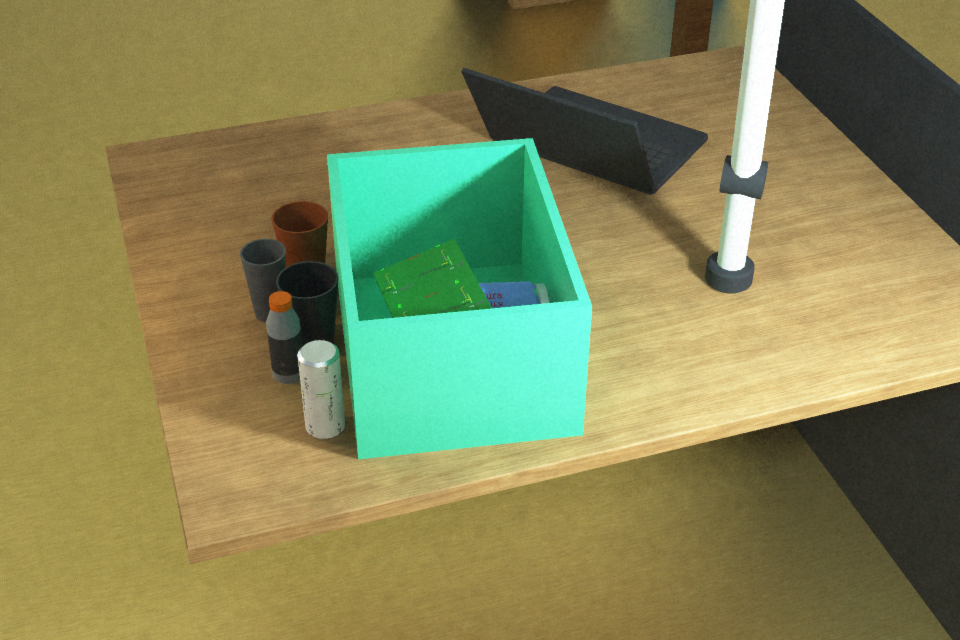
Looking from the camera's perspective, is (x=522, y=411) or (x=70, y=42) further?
(x=70, y=42)

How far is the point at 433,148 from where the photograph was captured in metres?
1.915

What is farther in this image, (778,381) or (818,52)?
(818,52)

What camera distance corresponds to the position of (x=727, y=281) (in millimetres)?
1992

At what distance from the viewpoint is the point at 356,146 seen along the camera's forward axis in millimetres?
2336

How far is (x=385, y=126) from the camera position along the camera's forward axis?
2389 millimetres

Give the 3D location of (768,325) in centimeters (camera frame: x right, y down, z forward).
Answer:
(42.5, 0.8, 195.0)

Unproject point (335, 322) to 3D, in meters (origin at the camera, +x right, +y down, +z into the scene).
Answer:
(-0.207, 0.004, 1.895)

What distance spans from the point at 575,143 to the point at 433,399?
2.224ft

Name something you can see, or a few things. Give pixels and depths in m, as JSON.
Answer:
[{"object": "laptop", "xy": [585, 132], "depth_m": 2.141}]

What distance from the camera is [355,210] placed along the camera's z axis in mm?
1952

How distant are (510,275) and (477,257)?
2.28 inches

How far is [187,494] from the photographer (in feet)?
5.522

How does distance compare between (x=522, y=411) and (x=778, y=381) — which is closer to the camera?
(x=522, y=411)

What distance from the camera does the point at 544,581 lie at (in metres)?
2.455

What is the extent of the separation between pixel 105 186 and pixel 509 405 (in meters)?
2.095

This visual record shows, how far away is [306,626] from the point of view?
2374 mm

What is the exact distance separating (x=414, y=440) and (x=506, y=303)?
22.0cm
